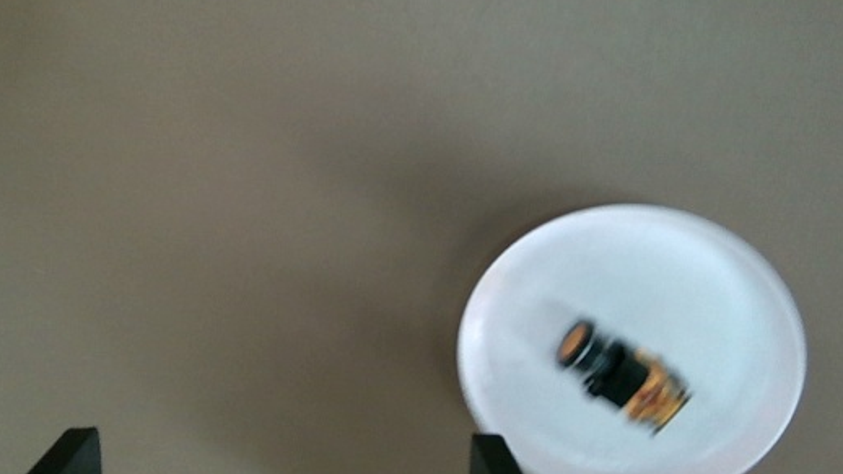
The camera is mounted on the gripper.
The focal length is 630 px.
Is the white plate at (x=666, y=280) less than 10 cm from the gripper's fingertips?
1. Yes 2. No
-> 2. No
